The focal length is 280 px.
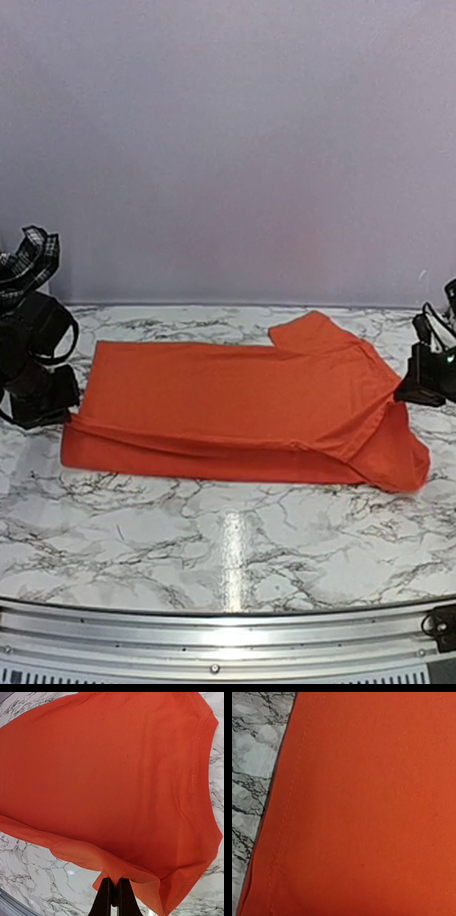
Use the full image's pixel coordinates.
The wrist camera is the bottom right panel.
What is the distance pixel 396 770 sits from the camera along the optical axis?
0.195 m

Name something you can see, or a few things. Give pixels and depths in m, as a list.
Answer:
- orange T-shirt (412, 811): 0.200 m

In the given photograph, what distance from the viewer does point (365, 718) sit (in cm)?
18.7

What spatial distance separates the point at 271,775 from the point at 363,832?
0.069 metres

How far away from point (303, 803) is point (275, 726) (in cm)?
5.0

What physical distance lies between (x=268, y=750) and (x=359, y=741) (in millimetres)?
61

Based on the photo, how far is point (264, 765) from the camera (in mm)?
162

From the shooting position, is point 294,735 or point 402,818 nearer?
point 294,735

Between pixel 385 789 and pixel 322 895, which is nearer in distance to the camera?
pixel 322 895

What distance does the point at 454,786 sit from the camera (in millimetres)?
218

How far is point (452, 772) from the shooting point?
0.714ft

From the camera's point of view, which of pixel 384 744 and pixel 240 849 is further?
pixel 384 744

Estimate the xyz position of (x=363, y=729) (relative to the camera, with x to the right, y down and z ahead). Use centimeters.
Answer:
(1.4, -5.1, 18.7)

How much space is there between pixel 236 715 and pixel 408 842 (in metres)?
0.143

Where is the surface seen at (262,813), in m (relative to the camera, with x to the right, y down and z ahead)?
(-0.048, 0.005, 0.160)

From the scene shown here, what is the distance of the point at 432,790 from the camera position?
8.19 inches

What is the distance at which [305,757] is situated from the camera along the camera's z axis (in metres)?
0.170

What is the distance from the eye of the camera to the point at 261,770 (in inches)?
6.32
